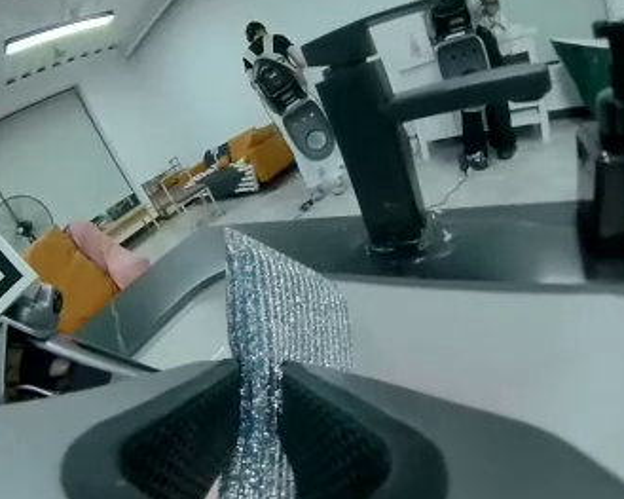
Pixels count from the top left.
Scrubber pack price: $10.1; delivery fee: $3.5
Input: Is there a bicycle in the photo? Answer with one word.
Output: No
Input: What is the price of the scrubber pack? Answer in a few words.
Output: $10.1
Input: Which would the camera see as farther away: the scrubber at (x=260, y=372) or pixel (x=275, y=156)?
Output: pixel (x=275, y=156)
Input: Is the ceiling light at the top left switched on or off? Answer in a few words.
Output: It is switched on
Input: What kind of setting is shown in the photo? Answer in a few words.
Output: An indoor room with white walls
